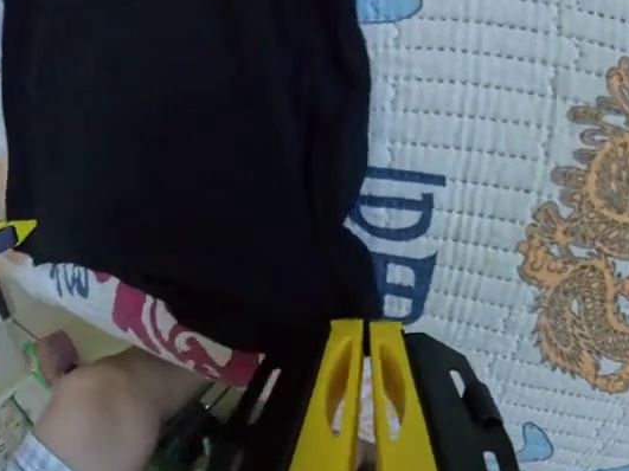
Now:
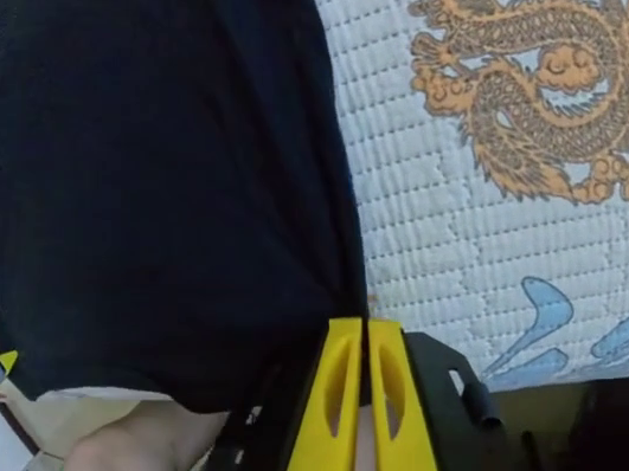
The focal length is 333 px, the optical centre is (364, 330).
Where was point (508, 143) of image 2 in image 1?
[568, 326]
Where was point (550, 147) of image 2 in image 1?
[598, 342]
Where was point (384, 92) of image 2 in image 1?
[491, 239]
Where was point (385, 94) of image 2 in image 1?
[491, 240]
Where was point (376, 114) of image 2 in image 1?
[474, 252]
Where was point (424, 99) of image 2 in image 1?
[521, 262]
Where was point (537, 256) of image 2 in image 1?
[545, 411]
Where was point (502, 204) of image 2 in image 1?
[538, 366]
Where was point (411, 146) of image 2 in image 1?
[490, 293]
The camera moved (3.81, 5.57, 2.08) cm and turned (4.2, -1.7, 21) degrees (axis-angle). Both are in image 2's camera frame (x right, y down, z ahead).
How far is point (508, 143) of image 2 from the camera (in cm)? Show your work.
In image 1: (568, 326)
Lens distortion: too large to triangulate
Estimated depth ≈ 13.1 cm
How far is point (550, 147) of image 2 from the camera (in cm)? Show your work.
In image 1: (598, 342)
Lens distortion: too large to triangulate
Estimated depth ≈ 12.7 cm
